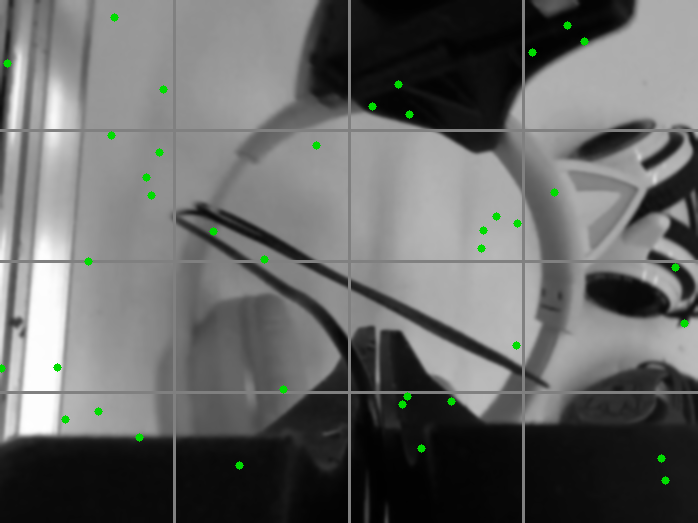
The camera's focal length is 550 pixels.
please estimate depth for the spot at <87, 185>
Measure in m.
0.309 m
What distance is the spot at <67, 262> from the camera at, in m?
0.306 m
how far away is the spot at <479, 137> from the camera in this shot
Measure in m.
0.224 m
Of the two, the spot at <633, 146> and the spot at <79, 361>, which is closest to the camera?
the spot at <79, 361>
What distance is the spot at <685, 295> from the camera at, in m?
0.386 m
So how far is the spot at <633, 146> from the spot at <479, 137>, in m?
0.204 m
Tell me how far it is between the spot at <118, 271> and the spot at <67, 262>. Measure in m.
0.025 m
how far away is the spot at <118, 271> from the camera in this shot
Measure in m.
0.316 m
